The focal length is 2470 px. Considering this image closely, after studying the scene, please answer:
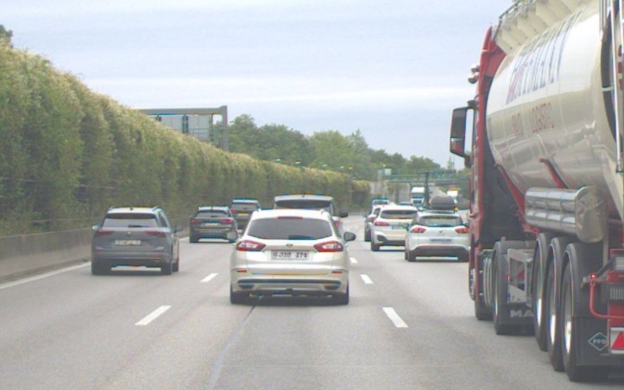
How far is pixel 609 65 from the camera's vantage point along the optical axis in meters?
19.6

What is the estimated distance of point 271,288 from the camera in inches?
1421

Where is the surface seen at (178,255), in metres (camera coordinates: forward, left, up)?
(51.67, 2.78, -1.25)

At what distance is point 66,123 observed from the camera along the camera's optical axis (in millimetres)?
60103

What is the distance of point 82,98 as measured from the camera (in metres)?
63.5

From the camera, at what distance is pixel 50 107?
58531mm

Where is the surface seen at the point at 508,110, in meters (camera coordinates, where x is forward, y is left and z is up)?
(31.08, -2.47, 1.06)

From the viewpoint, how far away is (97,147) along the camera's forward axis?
2617 inches

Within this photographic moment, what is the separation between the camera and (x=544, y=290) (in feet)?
85.7

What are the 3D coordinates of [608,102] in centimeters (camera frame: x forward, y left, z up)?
(1986, -238, 74)

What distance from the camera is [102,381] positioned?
2093 centimetres

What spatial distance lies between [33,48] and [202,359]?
105ft

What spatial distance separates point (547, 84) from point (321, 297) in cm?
1198

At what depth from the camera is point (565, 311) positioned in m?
23.2
